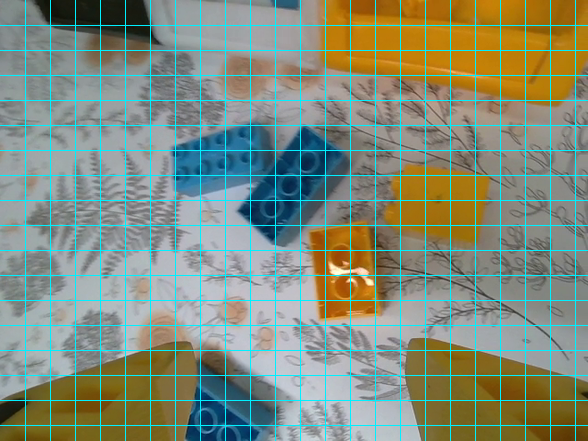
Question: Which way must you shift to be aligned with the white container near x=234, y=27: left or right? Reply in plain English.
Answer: In this image, the white container near x=234, y=27 sits on the gripper's left.

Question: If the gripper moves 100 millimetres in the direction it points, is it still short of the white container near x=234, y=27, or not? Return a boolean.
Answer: true

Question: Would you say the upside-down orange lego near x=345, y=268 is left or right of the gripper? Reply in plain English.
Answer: Horizontally, the upside-down orange lego near x=345, y=268 is offset from the gripper to the right.

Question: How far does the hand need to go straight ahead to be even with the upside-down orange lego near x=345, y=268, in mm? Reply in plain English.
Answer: Only counting the approach direction, the upside-down orange lego near x=345, y=268 is forward of the fingertip plane by 90 millimetres.

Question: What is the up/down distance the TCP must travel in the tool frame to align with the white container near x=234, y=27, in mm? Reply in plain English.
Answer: The up/down offset of the white container near x=234, y=27 from the tool axis, in the gripper's frame, is 86 millimetres up.

